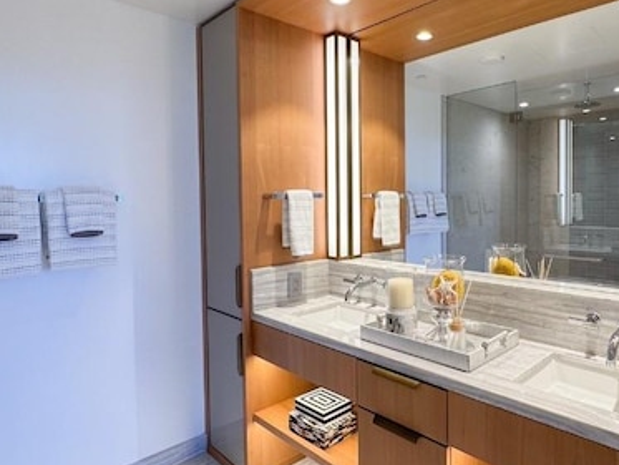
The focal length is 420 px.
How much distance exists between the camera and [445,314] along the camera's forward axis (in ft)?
5.16

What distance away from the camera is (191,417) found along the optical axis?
102 inches

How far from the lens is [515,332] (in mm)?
1468

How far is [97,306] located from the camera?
2.28 m

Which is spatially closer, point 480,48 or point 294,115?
point 480,48

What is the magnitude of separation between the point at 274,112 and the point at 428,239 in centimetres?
104

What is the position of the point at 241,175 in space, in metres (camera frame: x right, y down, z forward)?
(-0.31, -0.29, 2.17)

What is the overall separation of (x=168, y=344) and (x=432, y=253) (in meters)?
1.49

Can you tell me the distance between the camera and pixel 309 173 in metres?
2.38

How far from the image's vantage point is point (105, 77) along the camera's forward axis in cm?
223

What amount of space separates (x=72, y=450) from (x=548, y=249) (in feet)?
7.71

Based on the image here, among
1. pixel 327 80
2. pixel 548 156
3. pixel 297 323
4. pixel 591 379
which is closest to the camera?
pixel 591 379

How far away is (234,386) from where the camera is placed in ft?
7.75

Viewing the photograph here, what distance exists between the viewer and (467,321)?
1675 mm

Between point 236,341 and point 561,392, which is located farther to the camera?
point 236,341

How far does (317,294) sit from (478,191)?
1063mm

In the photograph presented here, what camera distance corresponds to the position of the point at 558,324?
1.44 metres

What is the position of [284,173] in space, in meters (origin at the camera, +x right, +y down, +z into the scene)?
(-0.11, -0.32, 2.29)

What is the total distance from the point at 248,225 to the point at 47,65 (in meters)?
1.11

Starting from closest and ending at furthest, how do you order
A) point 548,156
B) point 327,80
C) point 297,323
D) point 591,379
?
point 591,379
point 548,156
point 297,323
point 327,80

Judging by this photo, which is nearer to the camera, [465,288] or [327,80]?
[465,288]

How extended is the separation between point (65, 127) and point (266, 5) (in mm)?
1073

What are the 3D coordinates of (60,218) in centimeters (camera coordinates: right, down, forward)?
(-105, -7, 209)
